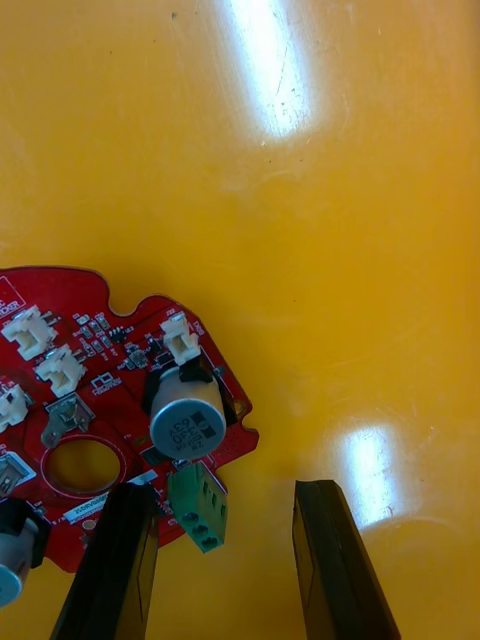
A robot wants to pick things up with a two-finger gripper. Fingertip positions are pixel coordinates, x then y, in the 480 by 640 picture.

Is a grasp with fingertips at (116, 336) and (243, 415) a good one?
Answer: Yes

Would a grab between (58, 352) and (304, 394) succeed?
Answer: Yes

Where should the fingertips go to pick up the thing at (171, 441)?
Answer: [[99, 358], [268, 396]]

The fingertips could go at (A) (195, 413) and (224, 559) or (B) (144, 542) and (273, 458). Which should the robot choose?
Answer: B

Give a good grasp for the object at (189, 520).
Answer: [[147, 520], [252, 469]]

